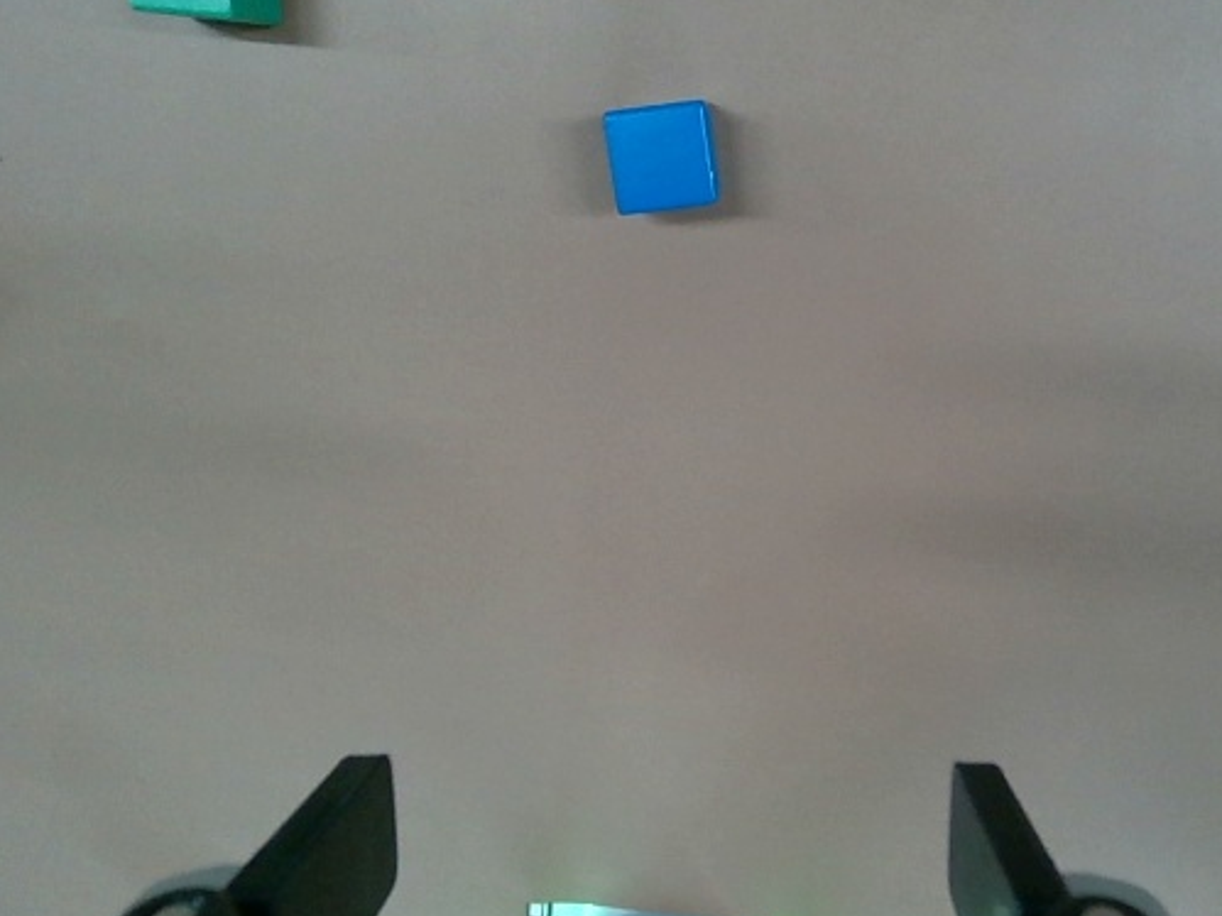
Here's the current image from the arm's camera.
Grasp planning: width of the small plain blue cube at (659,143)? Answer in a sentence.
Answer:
Edge to edge, the small plain blue cube at (659,143) spans 5.1 cm.
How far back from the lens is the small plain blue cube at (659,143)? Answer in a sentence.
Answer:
Along the camera's viewing axis, the small plain blue cube at (659,143) is 46.0 cm out.
